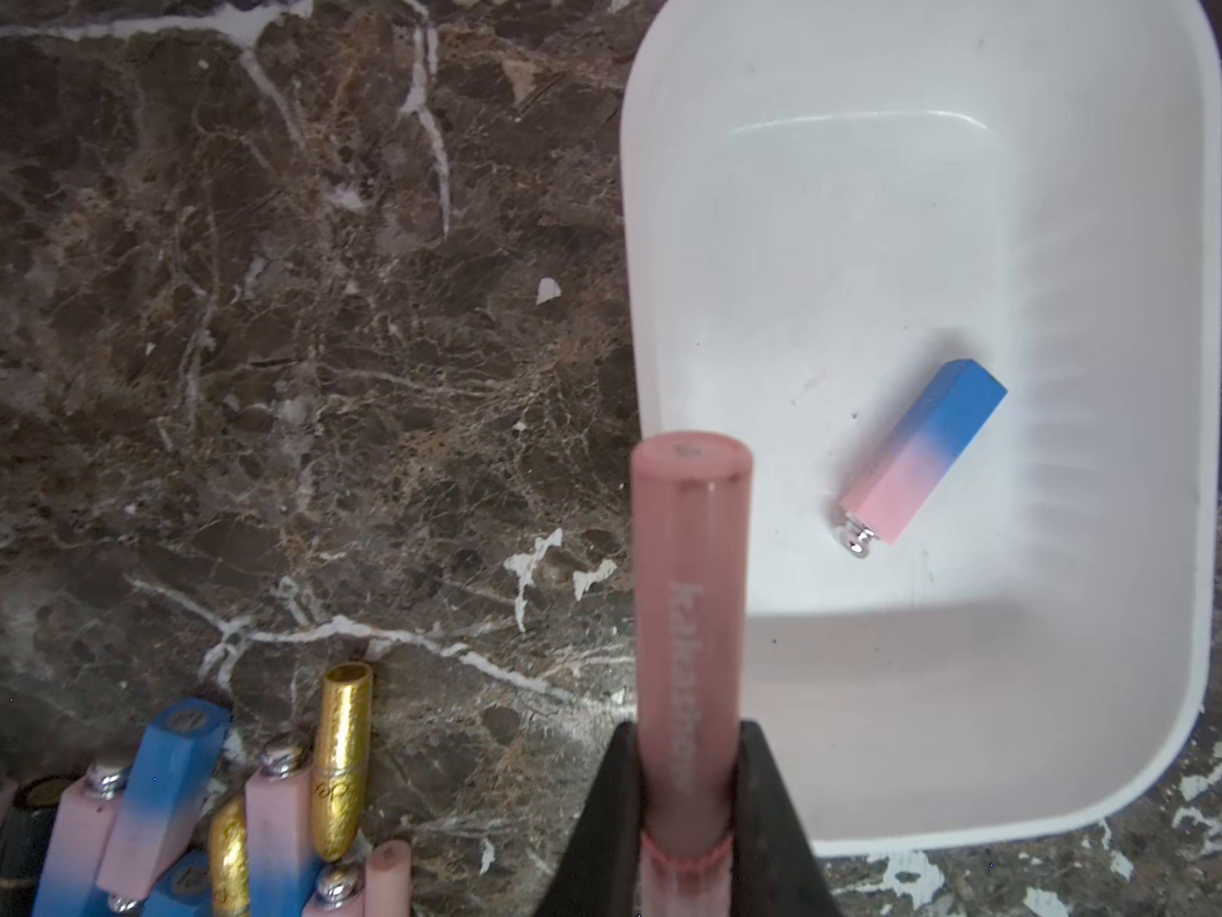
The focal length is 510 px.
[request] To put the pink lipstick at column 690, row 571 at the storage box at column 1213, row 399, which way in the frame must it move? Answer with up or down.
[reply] up
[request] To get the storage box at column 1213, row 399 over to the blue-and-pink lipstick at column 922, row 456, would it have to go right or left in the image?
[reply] left
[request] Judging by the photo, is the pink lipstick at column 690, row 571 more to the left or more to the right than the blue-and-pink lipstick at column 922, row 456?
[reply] left
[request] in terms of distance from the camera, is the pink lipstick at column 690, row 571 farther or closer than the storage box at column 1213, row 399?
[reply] closer
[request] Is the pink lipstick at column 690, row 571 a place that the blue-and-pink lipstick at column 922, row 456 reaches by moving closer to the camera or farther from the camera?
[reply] closer
